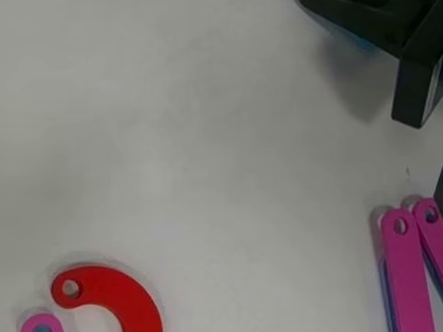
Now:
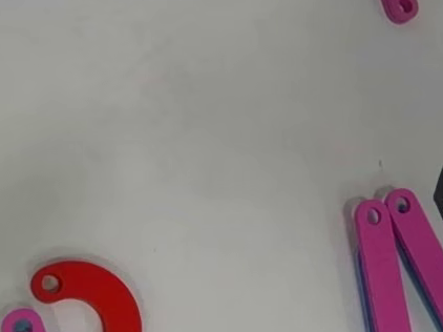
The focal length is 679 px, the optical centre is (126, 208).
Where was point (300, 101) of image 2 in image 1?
[327, 108]
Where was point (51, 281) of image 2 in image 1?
[72, 285]
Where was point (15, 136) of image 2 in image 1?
[38, 138]
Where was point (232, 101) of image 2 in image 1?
[257, 107]
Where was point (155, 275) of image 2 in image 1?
[177, 282]
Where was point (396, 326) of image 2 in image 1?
out of view
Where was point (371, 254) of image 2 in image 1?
[396, 265]
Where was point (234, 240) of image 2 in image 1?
[257, 248]
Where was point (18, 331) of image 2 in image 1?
out of view
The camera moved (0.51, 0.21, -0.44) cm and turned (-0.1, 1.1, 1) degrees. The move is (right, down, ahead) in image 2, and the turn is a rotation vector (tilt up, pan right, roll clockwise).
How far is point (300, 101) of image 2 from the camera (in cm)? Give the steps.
Same point in image 1: (327, 108)
Lens distortion: small
Corrected for the turn = (327, 108) rotated by (0.1, -1.1, -1) degrees = (311, 104)
Disparity in x = 311 - 300 = 11 px
Pixels from centre = 311 - 126 = 185 px
Depth = (focal length * move right - pixels from centre * move ahead) / disparity = (679 * 0.51 - 185 * (-0.44)) / 11 = (346.29 - (-81.4)) / 11 = 427.69 / 11 = 38.9 cm
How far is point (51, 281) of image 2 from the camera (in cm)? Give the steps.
Same point in image 1: (72, 285)
Lens distortion: small
Corrected for the turn = (72, 285) rotated by (0.1, -1.1, -1) degrees = (60, 285)
Disparity in x = 60 - 51 = 9 px, too small to triangulate
Depth ≈ 33.8 cm
